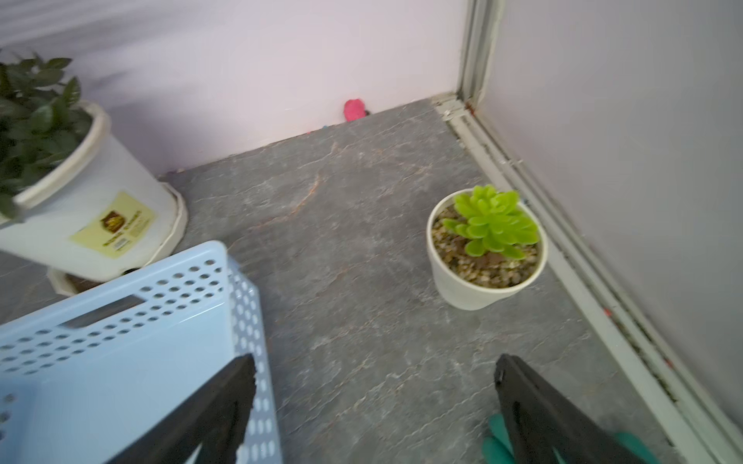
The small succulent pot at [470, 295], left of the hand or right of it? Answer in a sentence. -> With respect to the fingers, the small succulent pot at [470, 295] is located on the right.
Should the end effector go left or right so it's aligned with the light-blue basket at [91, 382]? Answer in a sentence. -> The light-blue basket at [91, 382] lies to the gripper's left.
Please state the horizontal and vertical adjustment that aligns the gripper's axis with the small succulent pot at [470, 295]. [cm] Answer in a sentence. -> Aligning the claw with the small succulent pot at [470, 295] in the tool frame takes 7.7 cm right and 4.9 cm down.
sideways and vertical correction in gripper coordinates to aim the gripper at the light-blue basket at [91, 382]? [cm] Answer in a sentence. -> To line the gripper up with the light-blue basket at [91, 382] in its own frame, it should move 29.0 cm left and 16.5 cm down.
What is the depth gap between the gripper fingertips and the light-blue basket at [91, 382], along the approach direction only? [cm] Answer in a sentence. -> Depth-wise, along the approach, the light-blue basket at [91, 382] lies in front of the fingers by 10.7 cm.
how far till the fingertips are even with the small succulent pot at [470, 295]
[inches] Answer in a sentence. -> Ignoring sideways offset, the small succulent pot at [470, 295] is ahead of the fingertips along the gripper's axis by 3.9 in.
